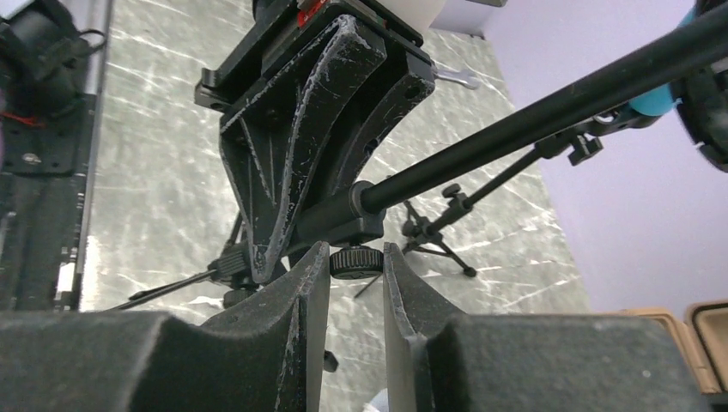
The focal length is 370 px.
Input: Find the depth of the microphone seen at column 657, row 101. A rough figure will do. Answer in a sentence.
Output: The depth at the microphone seen at column 657, row 101 is 25 centimetres.
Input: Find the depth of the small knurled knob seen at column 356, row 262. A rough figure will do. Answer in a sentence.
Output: The depth at the small knurled knob seen at column 356, row 262 is 14 centimetres.
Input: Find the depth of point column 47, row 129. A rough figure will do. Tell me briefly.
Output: The depth at point column 47, row 129 is 43 centimetres.
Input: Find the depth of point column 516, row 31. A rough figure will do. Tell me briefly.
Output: The depth at point column 516, row 31 is 77 centimetres.
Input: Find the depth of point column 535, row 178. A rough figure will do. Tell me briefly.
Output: The depth at point column 535, row 178 is 69 centimetres.
